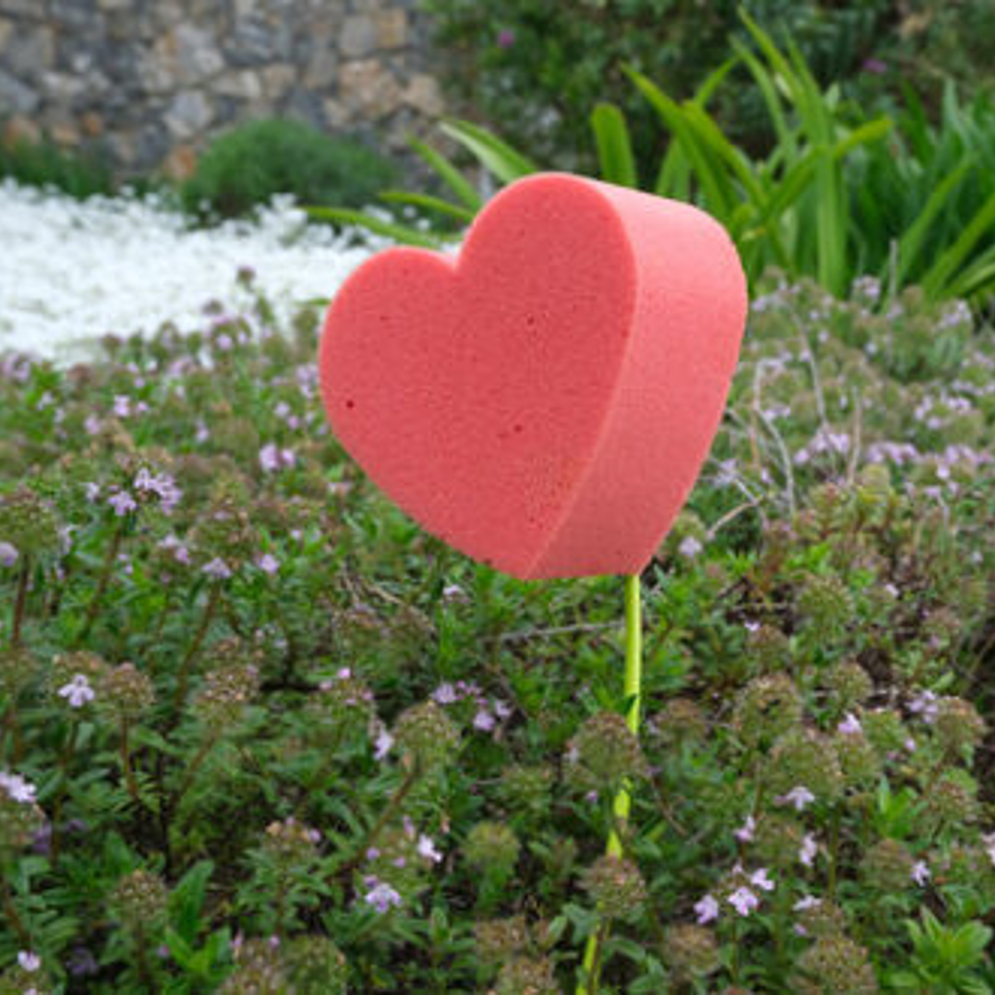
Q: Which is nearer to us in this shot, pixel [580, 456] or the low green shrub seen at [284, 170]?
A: Pixel [580, 456]
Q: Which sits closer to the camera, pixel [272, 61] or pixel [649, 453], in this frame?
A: Pixel [649, 453]
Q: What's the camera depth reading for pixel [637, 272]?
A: Approx. 73.6 cm
